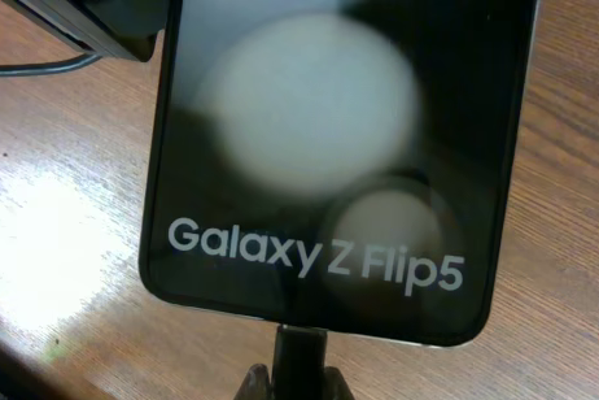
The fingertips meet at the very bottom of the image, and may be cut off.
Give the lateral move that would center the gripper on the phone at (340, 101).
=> Right by 0.7 centimeters.
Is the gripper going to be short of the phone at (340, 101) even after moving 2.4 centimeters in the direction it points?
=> No.
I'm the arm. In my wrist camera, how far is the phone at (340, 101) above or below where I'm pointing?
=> Up by 6.0 centimeters.
